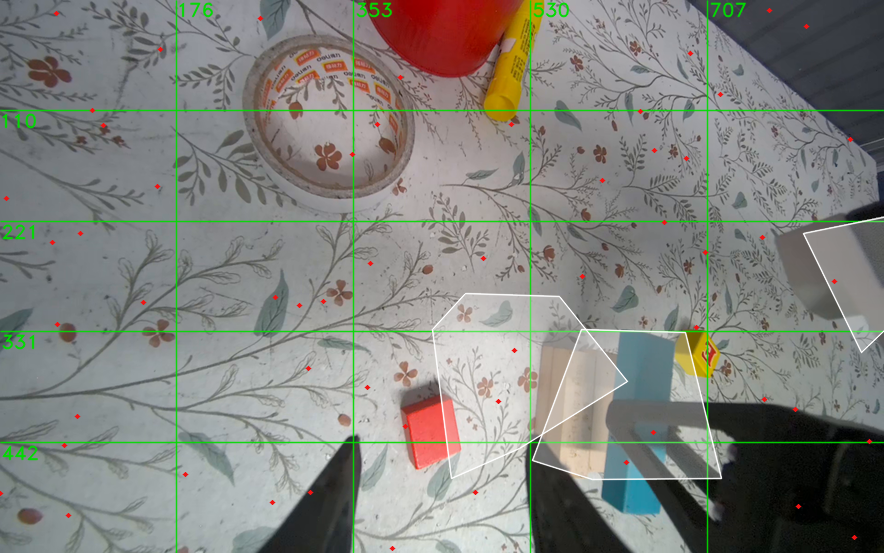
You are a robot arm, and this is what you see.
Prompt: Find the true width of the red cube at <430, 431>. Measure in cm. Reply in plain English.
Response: 3.1 cm, roughly.

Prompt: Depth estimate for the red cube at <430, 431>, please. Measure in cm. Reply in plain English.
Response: Its depth is about 18.4 cm.

